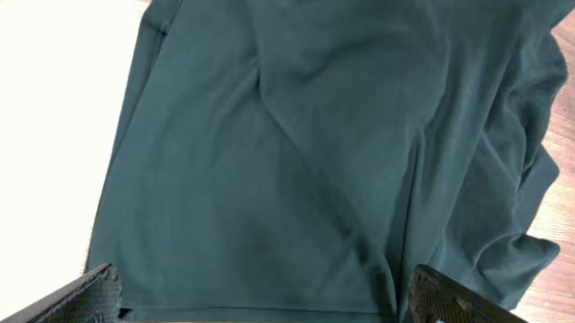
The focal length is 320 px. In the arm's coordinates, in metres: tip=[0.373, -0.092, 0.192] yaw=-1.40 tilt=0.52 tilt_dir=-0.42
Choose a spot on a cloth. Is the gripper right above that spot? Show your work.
Cloth: pixel (331, 161)
Going straight down, the gripper lands at: (198, 197)
Error right in the image ≈ 0.136 m
Error up in the image ≈ 0.033 m
Image right, in the arm's axes = (cos(yaw), sin(yaw)) = (cos(-1.40), sin(-1.40)) = (0.170, -0.985)
Image up, in the arm's axes = (-sin(yaw), cos(yaw)) = (0.985, 0.170)
Move = error right · image right + error up · image up = 0.136 · (0.170, -0.985) + 0.033 · (0.985, 0.170) = (0.056, -0.128) m
Target = tip + move = (0.373, -0.092) + (0.056, -0.128) = (0.429, -0.220) m
Distance to move = √(0.056² + (-0.128)²) = 0.140 m
Lined up (within 0.02 m)? 0.140 ≥ 0.02, so no
